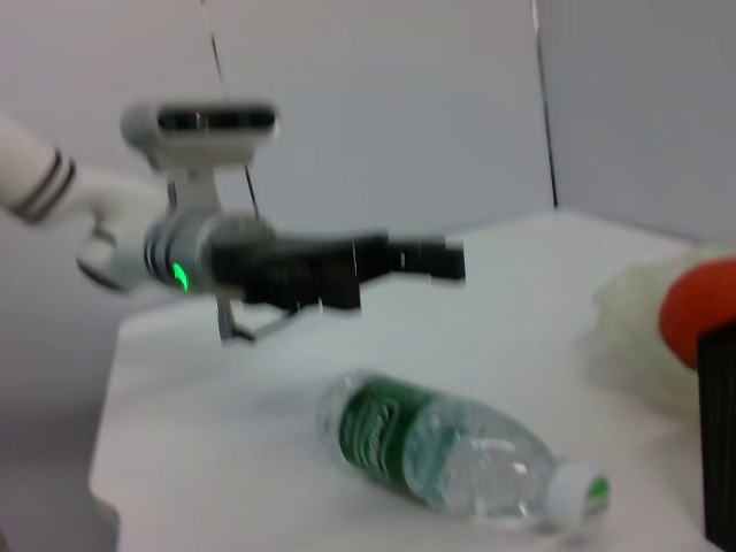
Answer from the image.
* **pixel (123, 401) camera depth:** 61 cm
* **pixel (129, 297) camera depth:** 85 cm
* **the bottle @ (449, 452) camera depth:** 36 cm
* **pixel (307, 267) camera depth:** 38 cm
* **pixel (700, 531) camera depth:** 34 cm
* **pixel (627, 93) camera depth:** 76 cm
